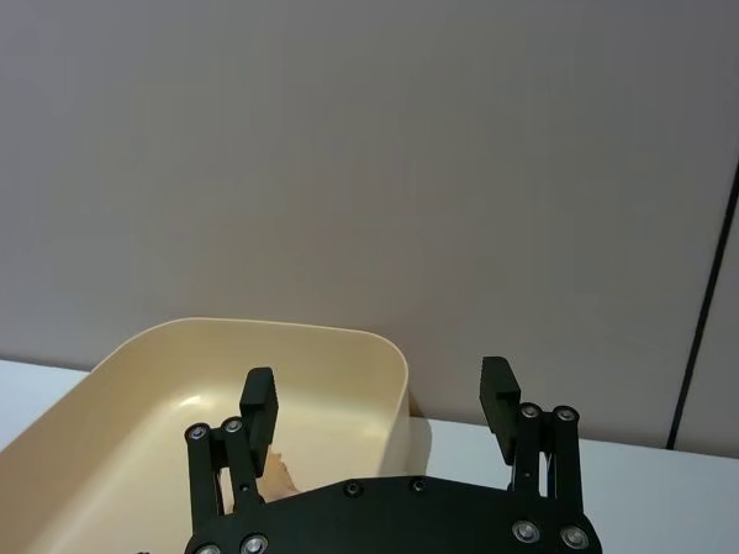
So how far away from us is the point at (133, 265) in this picture?
A) 407 mm
B) 721 mm
-> A
How far back from the lens is the point at (441, 188)?
A) 146 mm
B) 297 mm
-> B
Work out how far the point at (89, 32) is from the camera's viewpoint.
A) 306 mm
B) 174 mm
-> A
Give me the depth of the point at (74, 241).
A) 1810 mm
B) 196 mm
C) 863 mm
D) 412 mm
-> D
The point at (114, 45) — depth?
A) 567 mm
B) 1052 mm
C) 306 mm
-> C
Can you tell if the point at (526, 438) is closer to the camera than the point at (434, 191)?
A) No
B) Yes
-> B
